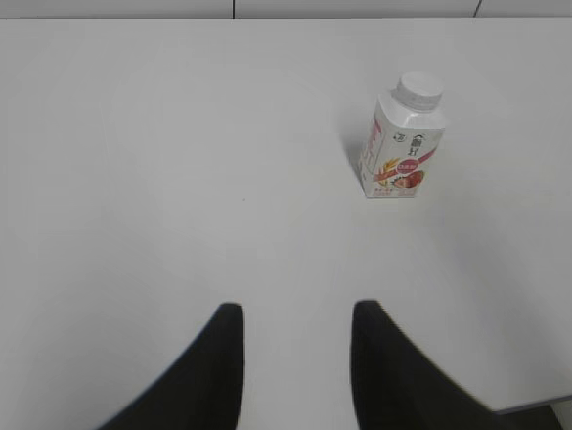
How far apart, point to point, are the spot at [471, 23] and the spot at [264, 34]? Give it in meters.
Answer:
0.281 meters
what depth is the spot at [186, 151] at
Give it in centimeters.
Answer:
46.4 centimeters
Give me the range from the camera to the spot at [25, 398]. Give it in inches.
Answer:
12.5 inches
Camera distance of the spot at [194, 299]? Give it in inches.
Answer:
14.4 inches
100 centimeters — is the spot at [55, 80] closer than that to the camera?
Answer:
Yes
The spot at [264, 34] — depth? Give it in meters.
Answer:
0.600 meters
